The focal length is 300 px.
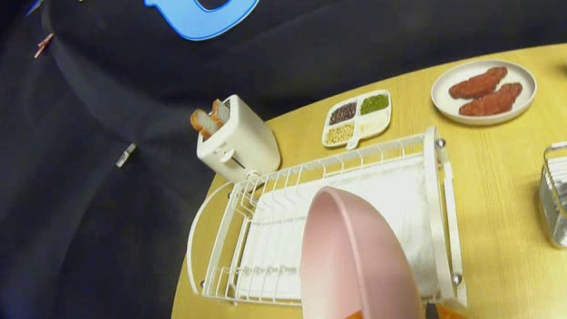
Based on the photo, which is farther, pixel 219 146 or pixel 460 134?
pixel 219 146

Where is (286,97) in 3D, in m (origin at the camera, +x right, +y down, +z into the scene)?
(-0.002, -0.207, 0.871)

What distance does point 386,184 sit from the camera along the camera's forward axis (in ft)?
1.429

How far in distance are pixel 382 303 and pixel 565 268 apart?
0.289 metres

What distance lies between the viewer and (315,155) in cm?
62.7

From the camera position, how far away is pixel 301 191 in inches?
21.63

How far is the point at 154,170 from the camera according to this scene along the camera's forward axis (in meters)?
1.005

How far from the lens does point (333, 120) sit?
2.190 feet

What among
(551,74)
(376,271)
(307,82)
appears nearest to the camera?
(376,271)

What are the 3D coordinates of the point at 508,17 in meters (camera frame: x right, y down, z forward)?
(0.499, -0.446, 0.512)

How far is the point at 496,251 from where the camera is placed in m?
0.264

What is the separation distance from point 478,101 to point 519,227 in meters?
0.291

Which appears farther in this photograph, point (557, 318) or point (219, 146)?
point (219, 146)

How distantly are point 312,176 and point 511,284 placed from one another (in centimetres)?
40.2

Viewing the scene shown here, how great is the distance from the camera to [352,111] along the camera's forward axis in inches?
25.75

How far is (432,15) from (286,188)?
57.2 centimetres

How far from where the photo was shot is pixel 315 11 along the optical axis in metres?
0.657

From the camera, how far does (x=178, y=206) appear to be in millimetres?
1035

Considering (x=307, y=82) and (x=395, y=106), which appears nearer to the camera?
(x=395, y=106)

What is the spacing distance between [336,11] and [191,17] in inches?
15.68

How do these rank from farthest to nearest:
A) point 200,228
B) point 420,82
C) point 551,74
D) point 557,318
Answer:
point 200,228 > point 420,82 > point 551,74 > point 557,318

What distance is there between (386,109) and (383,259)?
537 millimetres

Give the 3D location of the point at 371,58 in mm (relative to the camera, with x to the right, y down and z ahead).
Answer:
(206, -308, 718)
